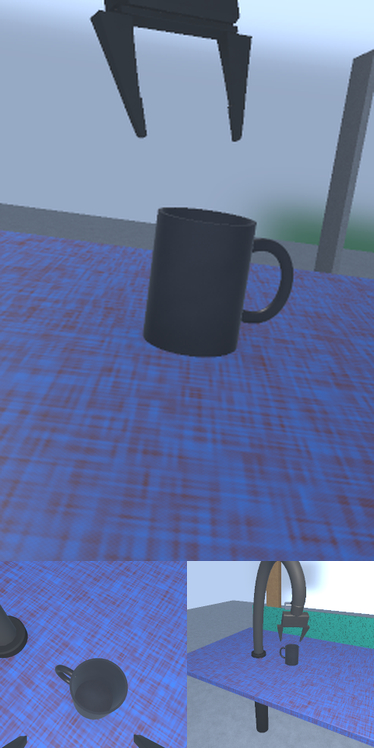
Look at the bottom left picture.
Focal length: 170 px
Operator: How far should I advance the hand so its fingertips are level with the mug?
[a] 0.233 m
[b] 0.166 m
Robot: b
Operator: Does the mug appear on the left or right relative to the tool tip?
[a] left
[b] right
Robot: b
